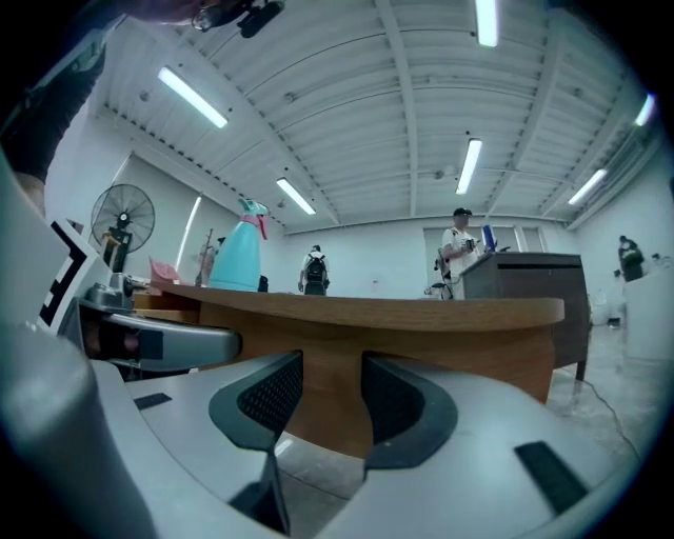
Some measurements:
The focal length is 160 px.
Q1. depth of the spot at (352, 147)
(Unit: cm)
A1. about 204.1 cm

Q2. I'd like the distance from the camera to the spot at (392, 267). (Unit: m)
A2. about 3.365 m

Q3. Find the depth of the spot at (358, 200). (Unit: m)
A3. about 3.260 m

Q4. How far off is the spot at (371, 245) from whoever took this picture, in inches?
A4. about 144.8 in

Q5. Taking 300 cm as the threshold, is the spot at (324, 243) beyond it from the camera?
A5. yes

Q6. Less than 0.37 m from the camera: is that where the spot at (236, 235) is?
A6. yes

